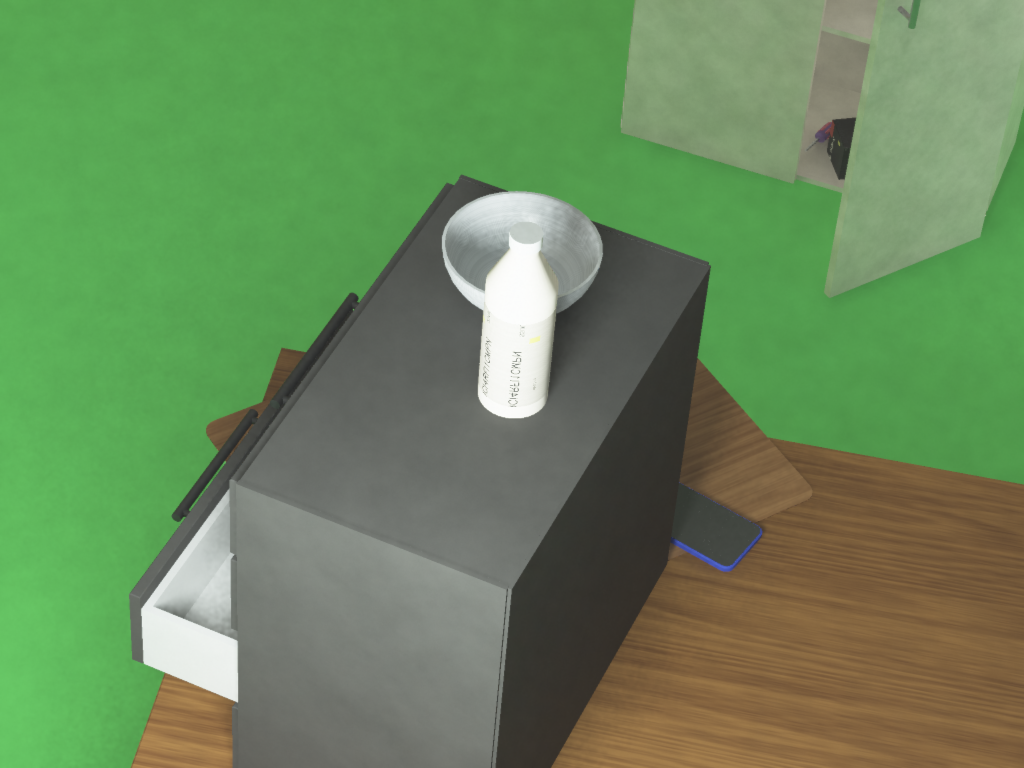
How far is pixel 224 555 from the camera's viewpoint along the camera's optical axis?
3.086 metres

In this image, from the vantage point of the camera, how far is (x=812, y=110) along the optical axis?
4801 millimetres

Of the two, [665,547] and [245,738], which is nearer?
[245,738]

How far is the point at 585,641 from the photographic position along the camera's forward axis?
119.09 inches

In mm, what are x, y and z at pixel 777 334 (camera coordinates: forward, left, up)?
(4457, -391, 73)

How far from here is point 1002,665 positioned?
10.544ft

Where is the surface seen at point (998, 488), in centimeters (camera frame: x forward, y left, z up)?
(339.2, -54.5, -11.7)

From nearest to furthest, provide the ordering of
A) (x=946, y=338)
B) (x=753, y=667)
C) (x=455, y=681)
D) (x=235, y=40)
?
(x=455, y=681), (x=753, y=667), (x=946, y=338), (x=235, y=40)

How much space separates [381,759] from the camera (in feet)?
9.546

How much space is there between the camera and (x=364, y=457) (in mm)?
2757

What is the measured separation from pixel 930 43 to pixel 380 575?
1786 millimetres

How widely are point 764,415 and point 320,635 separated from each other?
63.96 inches

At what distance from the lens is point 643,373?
2.853 m

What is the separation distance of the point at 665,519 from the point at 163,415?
4.159 ft

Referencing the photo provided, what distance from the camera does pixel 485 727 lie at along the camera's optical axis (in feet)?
9.196

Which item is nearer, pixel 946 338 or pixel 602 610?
pixel 602 610

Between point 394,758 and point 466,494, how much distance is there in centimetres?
31.6
